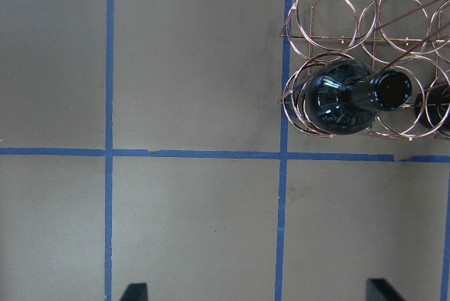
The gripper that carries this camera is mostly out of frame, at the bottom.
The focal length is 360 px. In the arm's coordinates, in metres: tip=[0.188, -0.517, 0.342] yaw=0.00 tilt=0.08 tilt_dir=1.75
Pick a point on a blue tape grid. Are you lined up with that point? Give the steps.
Blue tape grid: pixel (209, 153)
Where the gripper would land: (241, 195)
Offset right in the image: about -0.043 m
Offset up in the image: about 0.060 m
Image right, in the arm's axes = (cos(yaw), sin(yaw)) = (cos(0.00), sin(0.00)) = (1.000, 0.000)
Image up, in the arm's axes = (-sin(yaw), cos(yaw)) = (0.000, 1.000)
Move = offset right * image right + offset up * image up = -0.043 * (1.000, 0.000) + 0.060 * (0.000, 1.000) = (-0.043, 0.060) m
Target = tip + move = (0.188, -0.517) + (-0.043, 0.060) = (0.145, -0.457) m
Length of the move = sqrt((-0.043)^2 + 0.060^2) = 0.074 m
Lined up (within 0.02 m)? 0.074 >= 0.02, so no
